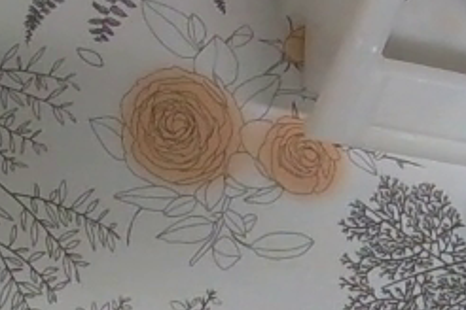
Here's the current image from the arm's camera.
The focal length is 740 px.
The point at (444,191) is 0.000 m above the work surface.
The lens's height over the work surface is 0.216 m.
